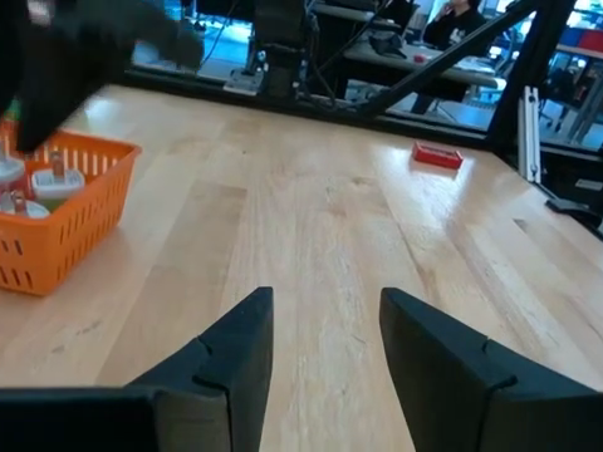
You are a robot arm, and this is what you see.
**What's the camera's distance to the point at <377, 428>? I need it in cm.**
18.6 centimeters

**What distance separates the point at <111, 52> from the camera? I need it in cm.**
21.5 centimeters

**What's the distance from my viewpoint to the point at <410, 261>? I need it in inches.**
12.6 inches

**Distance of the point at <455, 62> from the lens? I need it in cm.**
59.2 centimeters

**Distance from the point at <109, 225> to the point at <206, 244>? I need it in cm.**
6.6 centimeters

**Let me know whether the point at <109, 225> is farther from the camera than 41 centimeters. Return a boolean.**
false

